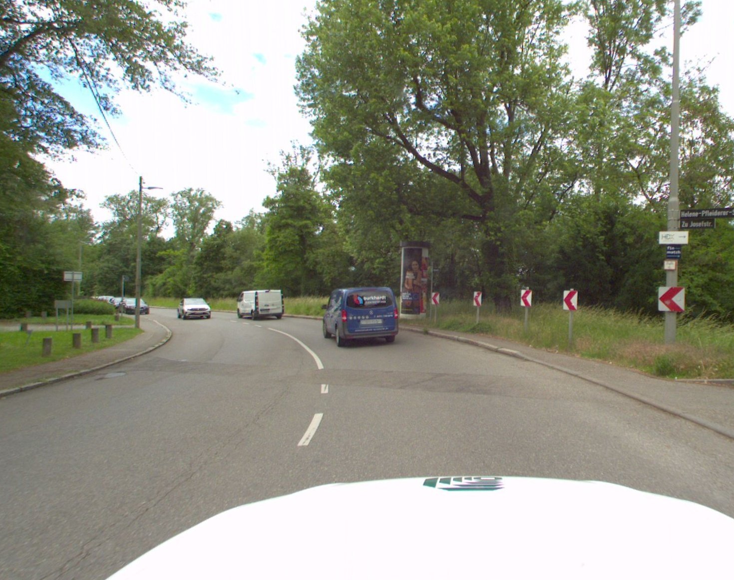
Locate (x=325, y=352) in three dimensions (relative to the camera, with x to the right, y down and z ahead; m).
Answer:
(-1.06, 1.81, 14.47)

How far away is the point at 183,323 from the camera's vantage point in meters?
33.8

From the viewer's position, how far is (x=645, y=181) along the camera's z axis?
16.0 metres

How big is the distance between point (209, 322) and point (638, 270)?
2591 cm

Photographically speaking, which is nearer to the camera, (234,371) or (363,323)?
(234,371)

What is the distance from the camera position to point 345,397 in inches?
310

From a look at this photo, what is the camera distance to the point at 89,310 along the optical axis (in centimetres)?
3651

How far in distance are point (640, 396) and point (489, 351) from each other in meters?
6.16

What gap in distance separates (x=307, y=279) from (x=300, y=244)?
11.3 feet

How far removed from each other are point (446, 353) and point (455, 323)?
22.0 ft

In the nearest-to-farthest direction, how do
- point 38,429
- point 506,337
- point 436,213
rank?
point 38,429 → point 506,337 → point 436,213

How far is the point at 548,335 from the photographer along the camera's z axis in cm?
1305

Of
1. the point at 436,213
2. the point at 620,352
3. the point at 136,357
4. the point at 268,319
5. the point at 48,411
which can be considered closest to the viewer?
the point at 48,411

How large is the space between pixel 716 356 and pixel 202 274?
202 ft

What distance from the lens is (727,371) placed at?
7.21 meters

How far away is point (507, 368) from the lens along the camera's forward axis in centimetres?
955

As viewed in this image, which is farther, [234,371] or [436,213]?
[436,213]

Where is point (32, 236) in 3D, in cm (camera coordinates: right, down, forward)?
(-1928, -313, 3300)

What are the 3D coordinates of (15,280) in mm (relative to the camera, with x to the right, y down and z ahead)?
(-19238, -516, 31483)

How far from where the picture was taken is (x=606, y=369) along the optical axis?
8.55 metres

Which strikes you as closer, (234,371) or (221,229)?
(234,371)

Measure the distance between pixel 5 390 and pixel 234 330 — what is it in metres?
14.9

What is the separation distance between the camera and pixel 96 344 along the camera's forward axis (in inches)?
728
